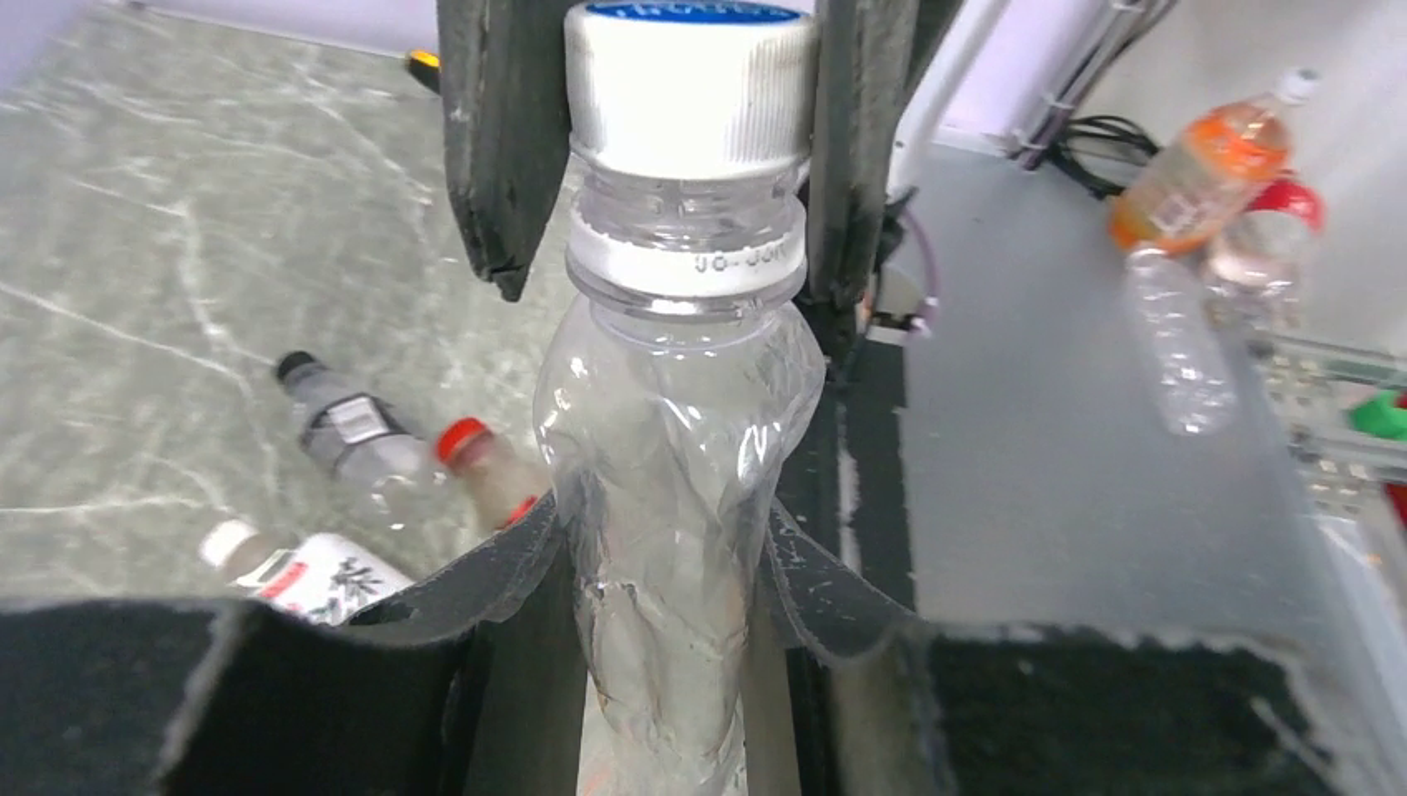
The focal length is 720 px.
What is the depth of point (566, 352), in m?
0.094
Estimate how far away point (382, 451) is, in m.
0.461
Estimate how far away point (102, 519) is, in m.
0.465
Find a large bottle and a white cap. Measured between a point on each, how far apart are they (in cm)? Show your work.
Large bottle: pixel (686, 365), depth ≈ 9.0 cm
White cap: pixel (231, 531), depth ≈ 42.6 cm
Difference across the image ≈ 29.2 cm
Depth difference = 42.6 - 9.0 = 33.6 cm
Total distance = √(difference across the image² + depth difference²) = √(29.2² + 33.6²) = 44.5 cm
